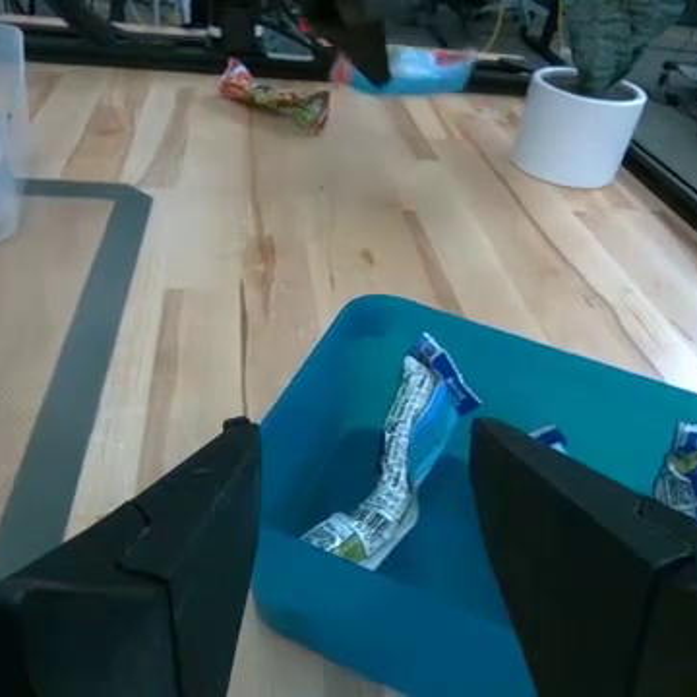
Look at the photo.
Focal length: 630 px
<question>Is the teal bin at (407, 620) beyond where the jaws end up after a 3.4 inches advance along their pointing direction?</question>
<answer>nope</answer>
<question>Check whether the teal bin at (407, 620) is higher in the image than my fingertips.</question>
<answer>nope</answer>
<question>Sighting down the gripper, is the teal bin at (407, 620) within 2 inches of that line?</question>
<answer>nope</answer>
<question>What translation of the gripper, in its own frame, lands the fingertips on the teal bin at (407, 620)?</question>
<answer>right by 0.6 inches, then down by 3.0 inches, then forward by 1.6 inches</answer>
